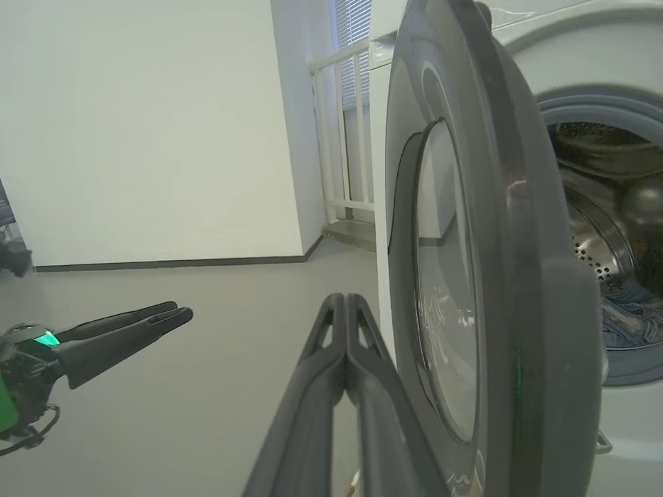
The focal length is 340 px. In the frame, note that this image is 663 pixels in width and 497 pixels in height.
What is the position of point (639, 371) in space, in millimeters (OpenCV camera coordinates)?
(330, 132, 348)

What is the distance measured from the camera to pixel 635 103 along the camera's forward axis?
0.909 ft

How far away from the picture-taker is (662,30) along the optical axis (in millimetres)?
237

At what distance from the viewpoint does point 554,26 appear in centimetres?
28.6

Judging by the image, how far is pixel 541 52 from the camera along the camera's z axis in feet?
1.008

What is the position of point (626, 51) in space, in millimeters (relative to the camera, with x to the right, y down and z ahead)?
(241, -161, 262)

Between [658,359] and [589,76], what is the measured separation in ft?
0.946

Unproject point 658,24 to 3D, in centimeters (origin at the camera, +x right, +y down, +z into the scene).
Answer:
(24.7, -16.9, 23.7)

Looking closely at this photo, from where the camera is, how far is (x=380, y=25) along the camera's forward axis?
0.474 meters

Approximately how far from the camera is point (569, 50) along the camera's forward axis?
29.1cm

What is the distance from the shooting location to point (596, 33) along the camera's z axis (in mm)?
269

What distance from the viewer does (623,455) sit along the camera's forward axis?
1.183ft

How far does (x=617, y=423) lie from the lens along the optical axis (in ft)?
1.220
